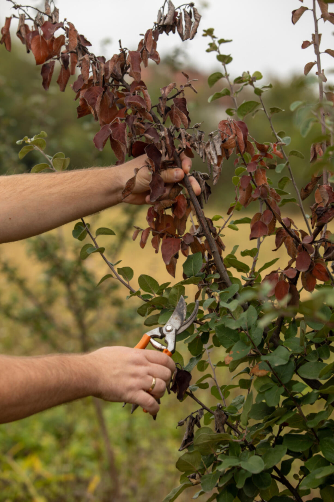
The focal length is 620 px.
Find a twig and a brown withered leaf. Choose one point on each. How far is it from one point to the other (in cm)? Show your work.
Twig: at (109, 263), depth ≈ 101.4 cm
Brown withered leaf: at (188, 433), depth ≈ 87.2 cm
Gap across the image ≈ 26.7 cm
Depth gap = 101.4 - 87.2 = 14.2 cm
Distance = √(gap across the image² + depth gap²) = √(26.7² + 14.2²) = 30.2 cm
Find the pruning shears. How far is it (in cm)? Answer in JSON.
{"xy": [168, 332], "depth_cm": 89.4}
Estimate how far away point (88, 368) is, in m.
0.849
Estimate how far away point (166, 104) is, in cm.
90.1
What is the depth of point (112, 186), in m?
1.042
